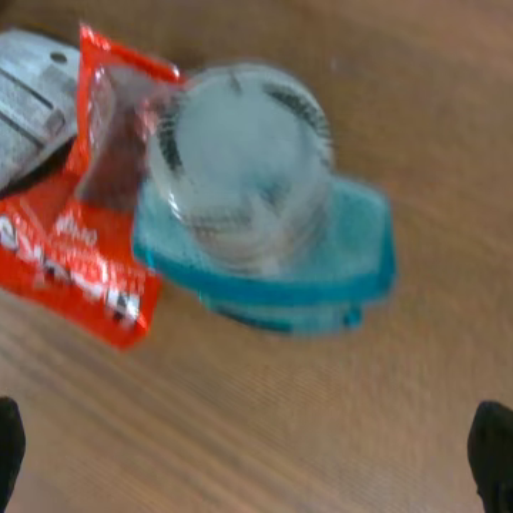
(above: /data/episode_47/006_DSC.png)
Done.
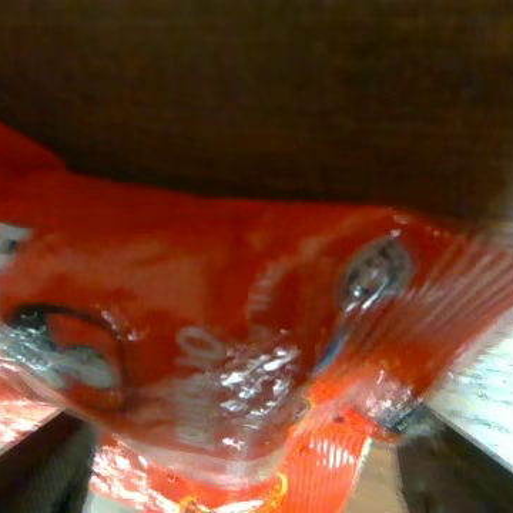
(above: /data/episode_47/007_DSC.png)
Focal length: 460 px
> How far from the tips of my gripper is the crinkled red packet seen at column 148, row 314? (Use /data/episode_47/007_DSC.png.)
about 42 mm
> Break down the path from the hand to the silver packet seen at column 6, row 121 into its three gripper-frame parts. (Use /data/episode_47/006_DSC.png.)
134 mm to the left, 32 mm up and 192 mm forward
